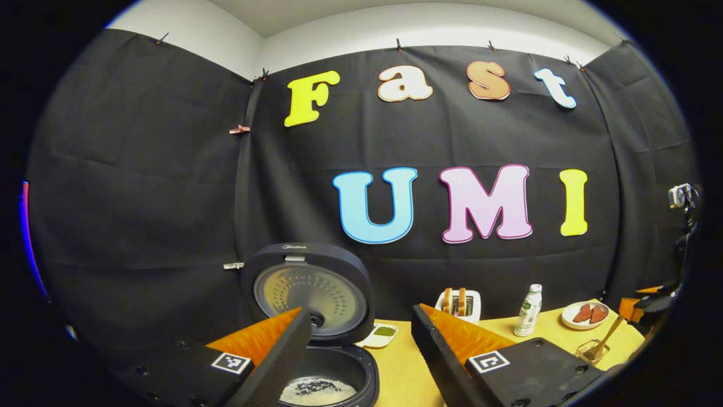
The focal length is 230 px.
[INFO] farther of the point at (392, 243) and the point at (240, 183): the point at (240, 183)
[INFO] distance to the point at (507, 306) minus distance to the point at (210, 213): -7 in
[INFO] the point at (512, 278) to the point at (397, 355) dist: 21 in
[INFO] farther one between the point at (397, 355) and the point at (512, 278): the point at (512, 278)
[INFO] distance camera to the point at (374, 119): 35 in
